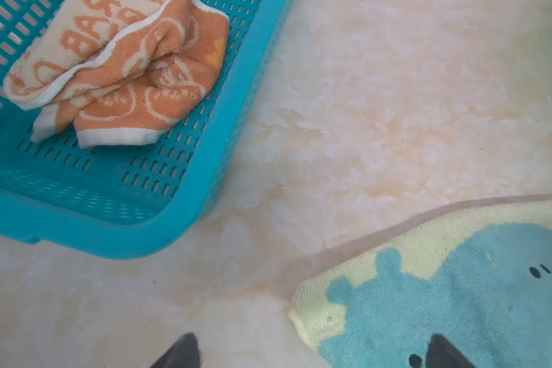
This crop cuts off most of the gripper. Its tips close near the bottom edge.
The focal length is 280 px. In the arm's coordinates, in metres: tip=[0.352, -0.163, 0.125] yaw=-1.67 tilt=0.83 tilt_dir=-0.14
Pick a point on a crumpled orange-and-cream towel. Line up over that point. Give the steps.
Crumpled orange-and-cream towel: pixel (117, 53)
Spot straight below the gripper: (301, 327)
Error right in the image ≈ -0.152 m
Error up in the image ≈ 0.193 m
Image right, in the arm's axes = (cos(yaw), sin(yaw)) = (cos(-1.67), sin(-1.67)) = (-0.099, -0.995)
Image up, in the arm's axes = (-sin(yaw), cos(yaw)) = (0.995, -0.099)
Move = error right × image right + error up × image up = -0.152 × (-0.099, -0.995) + 0.193 × (0.995, -0.099) = (0.207, 0.132) m
Goal = tip + move = (0.352, -0.163) + (0.207, 0.132) = (0.559, -0.031) m
Distance to move = √(0.207² + 0.132²) = 0.246 m
Lined up to begin with (within 0.02 m)? 0.246 ≥ 0.02, so no
